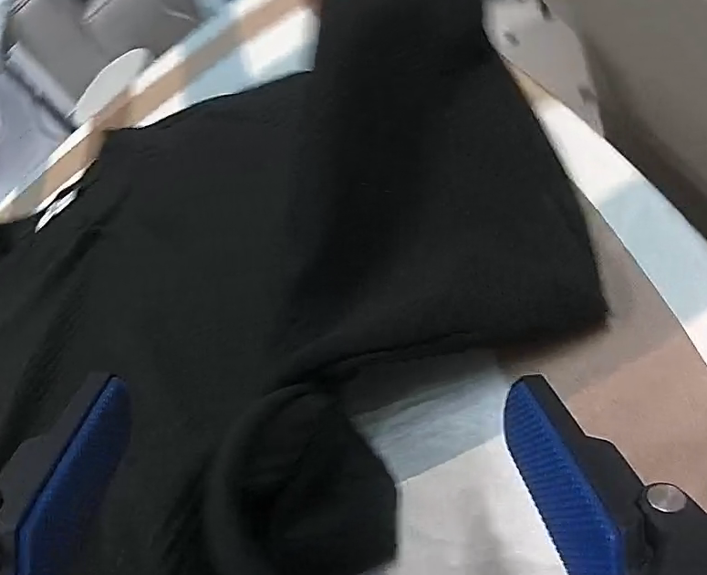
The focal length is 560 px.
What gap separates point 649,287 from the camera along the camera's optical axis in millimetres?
195

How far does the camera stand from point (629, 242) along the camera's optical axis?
0.208 metres

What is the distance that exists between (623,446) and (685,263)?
7.6 centimetres

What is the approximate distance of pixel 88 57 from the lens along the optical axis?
1619 mm

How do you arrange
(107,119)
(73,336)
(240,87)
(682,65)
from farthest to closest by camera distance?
(107,119), (240,87), (73,336), (682,65)

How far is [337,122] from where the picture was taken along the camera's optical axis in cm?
24.4

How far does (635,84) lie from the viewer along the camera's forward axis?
0.326 metres

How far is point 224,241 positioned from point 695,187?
0.306 m

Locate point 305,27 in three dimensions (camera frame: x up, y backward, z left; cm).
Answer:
(21.3, -42.6, 3.8)

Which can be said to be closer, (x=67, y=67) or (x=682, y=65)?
(x=682, y=65)

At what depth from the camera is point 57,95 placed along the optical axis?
1.916 m

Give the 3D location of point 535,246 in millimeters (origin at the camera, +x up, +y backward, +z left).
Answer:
(15, -209, -71)

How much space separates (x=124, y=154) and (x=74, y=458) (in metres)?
0.402

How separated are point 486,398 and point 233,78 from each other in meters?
0.350

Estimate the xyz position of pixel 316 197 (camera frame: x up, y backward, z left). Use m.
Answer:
(0.038, -0.233, 0.016)

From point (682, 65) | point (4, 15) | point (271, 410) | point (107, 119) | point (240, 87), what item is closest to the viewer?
point (271, 410)

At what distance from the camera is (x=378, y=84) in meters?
0.257

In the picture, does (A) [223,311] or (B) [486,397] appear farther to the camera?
(A) [223,311]

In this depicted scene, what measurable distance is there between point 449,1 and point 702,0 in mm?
142

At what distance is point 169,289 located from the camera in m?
0.310

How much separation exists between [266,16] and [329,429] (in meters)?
0.419

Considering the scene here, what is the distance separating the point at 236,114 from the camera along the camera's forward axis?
36.5 cm

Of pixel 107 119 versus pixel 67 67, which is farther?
pixel 67 67
